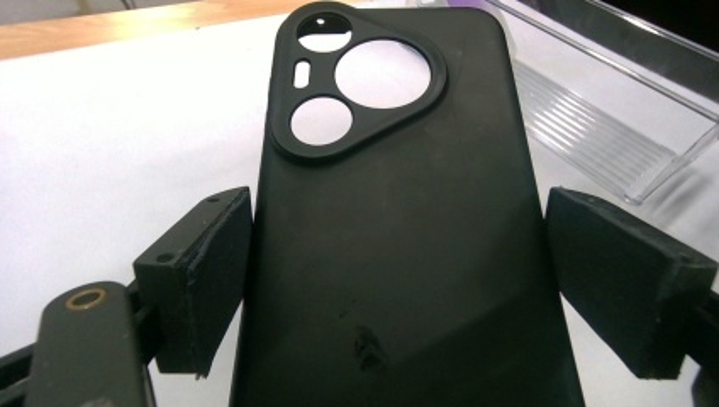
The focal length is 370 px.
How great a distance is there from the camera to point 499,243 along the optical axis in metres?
0.084

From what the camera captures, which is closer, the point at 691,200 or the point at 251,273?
the point at 251,273

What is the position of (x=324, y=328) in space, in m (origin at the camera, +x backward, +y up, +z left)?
(-0.077, -0.026, 0.007)

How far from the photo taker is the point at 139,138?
0.233 m

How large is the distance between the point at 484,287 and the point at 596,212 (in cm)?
2.7

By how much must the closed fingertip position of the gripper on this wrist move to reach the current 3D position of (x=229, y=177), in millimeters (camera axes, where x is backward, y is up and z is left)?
(-110, 18, 88)

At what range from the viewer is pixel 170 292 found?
61 millimetres

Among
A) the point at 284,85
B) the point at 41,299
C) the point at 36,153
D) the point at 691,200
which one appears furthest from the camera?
the point at 691,200

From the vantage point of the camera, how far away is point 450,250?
8.4cm

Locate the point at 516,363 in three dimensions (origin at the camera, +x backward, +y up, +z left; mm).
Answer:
(-75, -33, -32)

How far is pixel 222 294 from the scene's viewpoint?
0.242 feet

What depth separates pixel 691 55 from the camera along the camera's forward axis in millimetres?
271

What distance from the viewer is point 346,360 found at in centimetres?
7.5

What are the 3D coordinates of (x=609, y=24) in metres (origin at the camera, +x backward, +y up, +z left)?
(-0.302, 0.148, -0.207)

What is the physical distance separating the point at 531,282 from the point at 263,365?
60mm

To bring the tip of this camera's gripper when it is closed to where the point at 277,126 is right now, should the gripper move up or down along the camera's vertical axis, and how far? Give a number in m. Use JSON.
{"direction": "up", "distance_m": 0.022}

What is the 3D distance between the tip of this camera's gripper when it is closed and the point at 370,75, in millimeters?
234

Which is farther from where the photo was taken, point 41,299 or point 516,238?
point 41,299

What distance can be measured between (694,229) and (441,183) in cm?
25.8

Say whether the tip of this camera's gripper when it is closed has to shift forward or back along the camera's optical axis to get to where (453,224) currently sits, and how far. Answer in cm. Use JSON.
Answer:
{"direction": "back", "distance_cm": 2.5}

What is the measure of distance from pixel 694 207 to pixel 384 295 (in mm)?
294

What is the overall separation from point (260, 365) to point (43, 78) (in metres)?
0.298

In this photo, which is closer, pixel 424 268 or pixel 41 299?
pixel 424 268

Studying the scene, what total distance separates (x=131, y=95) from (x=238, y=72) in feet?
0.259

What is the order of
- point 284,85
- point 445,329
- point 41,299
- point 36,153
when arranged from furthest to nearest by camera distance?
point 36,153, point 41,299, point 284,85, point 445,329

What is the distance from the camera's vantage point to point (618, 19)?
294 mm

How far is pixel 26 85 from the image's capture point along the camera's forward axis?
25.1cm
